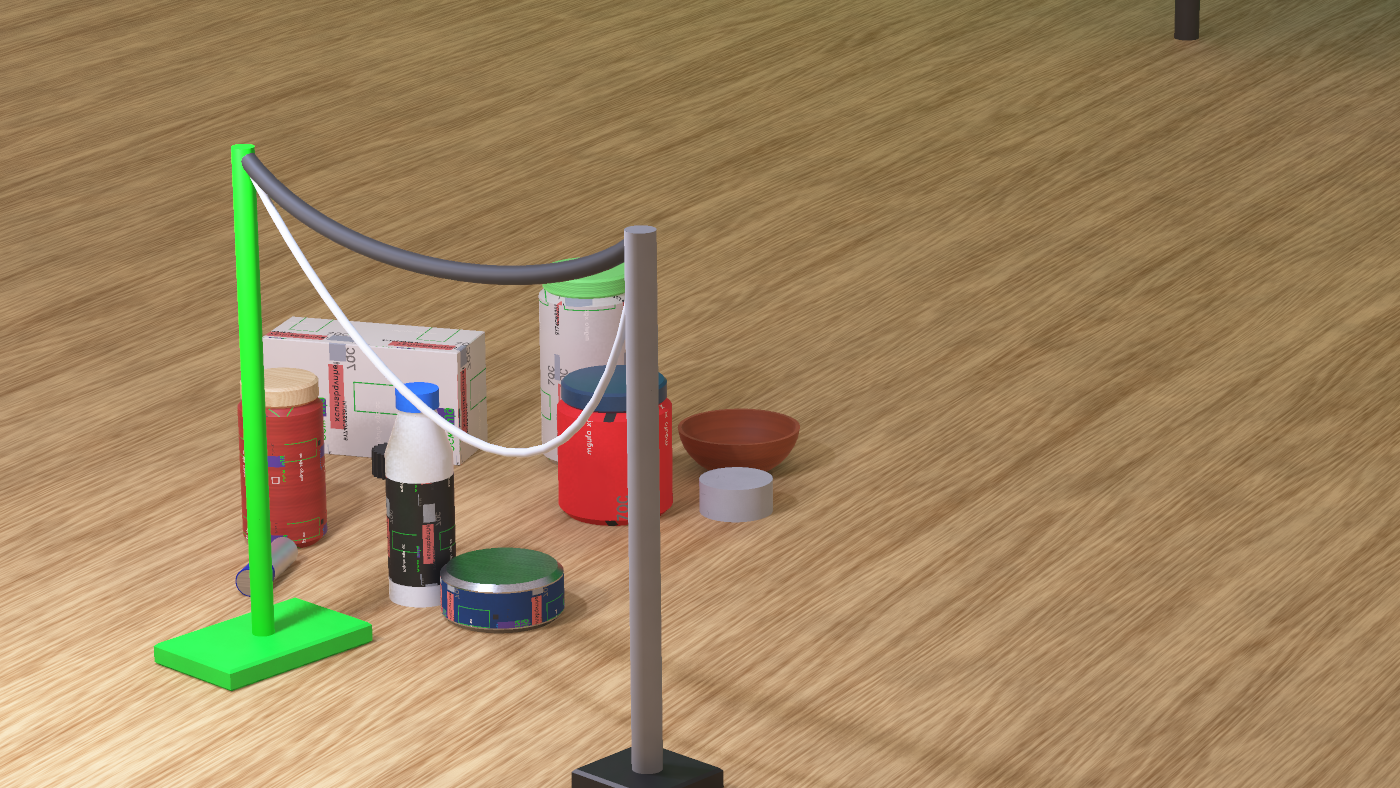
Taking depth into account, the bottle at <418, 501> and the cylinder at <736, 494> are 0.3 m apart.
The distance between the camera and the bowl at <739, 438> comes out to 3.1 m.
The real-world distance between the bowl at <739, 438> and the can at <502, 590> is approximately 0.4 m.
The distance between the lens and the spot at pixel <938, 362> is 3.4 m.
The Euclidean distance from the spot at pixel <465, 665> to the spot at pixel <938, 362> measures 0.8 m.
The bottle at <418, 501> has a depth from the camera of 2.8 m.
